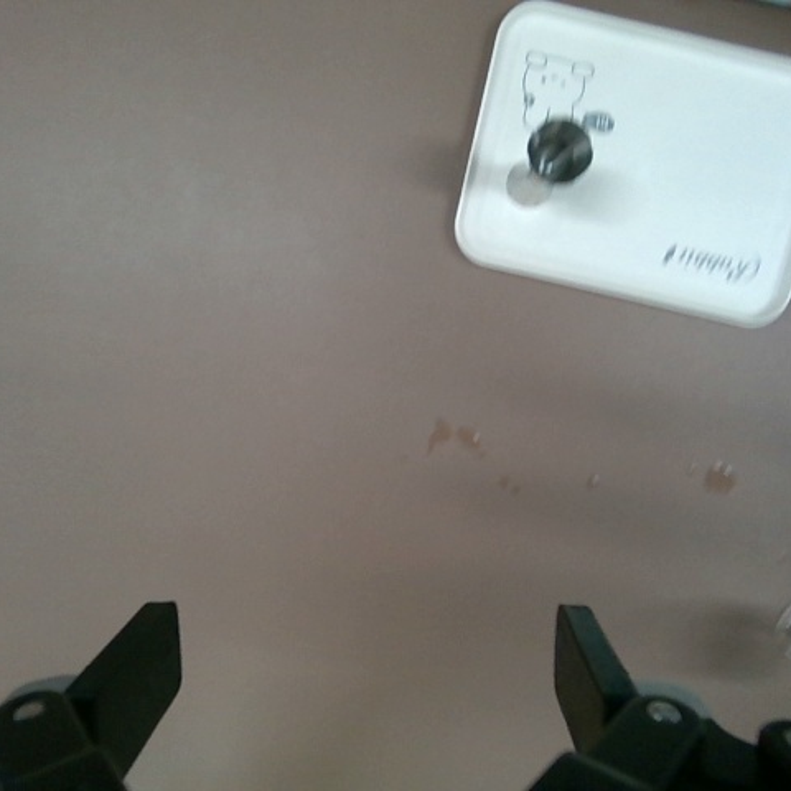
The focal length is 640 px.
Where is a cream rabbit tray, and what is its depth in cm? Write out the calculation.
Pixel: (701, 147)
Opposite edges: (619, 296), (680, 33)
Apparent size = sqrt((680 - 619)^2 + (296 - 33)^2) = 270 px
Real size ≈ 22.3 cm
Distance from the camera = focal length * real size / apparent size = 640 * 22.3 / 270 = 52.9 cm
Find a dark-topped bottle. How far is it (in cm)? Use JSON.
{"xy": [557, 150], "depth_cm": 52.9}
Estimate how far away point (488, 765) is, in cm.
64.5
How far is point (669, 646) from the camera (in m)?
0.626
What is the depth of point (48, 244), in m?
0.569
